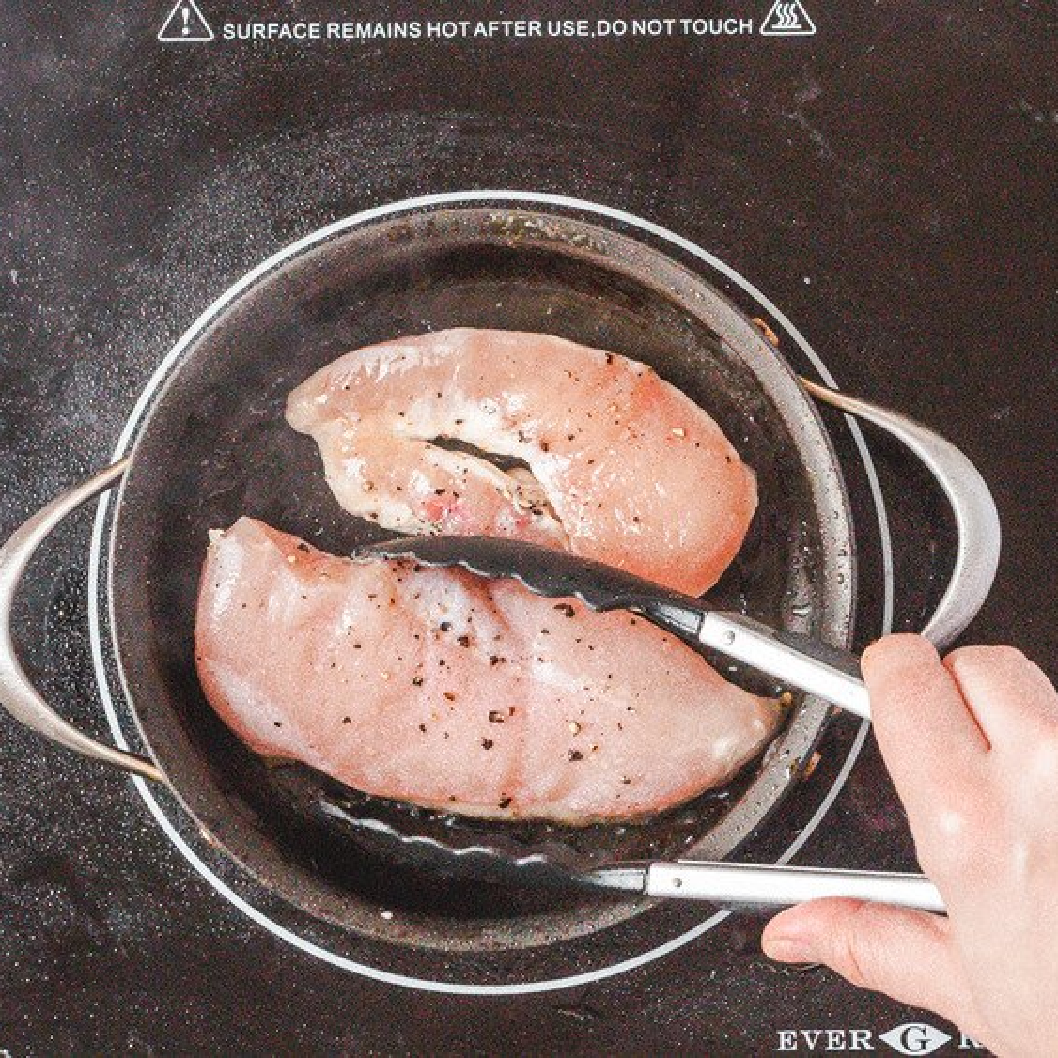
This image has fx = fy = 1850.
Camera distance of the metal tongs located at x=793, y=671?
The depth is 392 millimeters.
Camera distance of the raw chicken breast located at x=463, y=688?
The depth is 451 millimeters.
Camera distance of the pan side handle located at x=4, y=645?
The depth is 434 millimeters.
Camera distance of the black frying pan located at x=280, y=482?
The depth is 467 millimeters.
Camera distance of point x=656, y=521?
The depth is 453 millimeters.
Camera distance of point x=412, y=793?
The depth is 457 millimeters.
